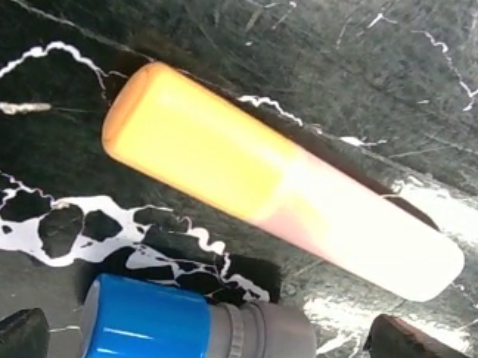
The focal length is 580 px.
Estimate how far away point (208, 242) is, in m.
0.167
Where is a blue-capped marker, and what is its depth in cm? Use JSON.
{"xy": [148, 332], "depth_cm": 15.5}
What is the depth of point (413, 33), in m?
0.142
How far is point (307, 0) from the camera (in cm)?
13.2
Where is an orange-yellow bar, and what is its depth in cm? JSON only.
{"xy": [171, 128], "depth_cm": 12.4}
